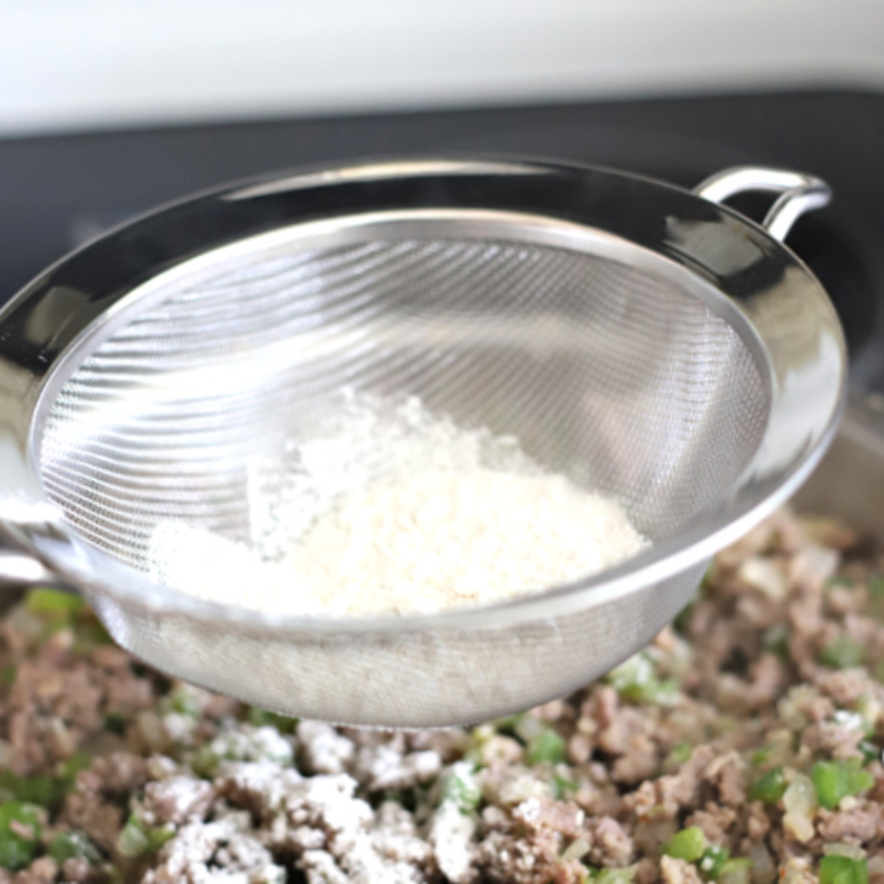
Input: Guess the length of the flour clump @ x=397, y=524. Report lengths in centimetres.
Output: 10 cm
Input: How far from the camera would you say the strainer mesh screen @ x=395, y=338 is, in centimetres?
Output: 47 cm
Input: I want to know how far the flour clump @ x=397, y=524 is from the camera. Report lengths in centimetres.
Output: 42 cm
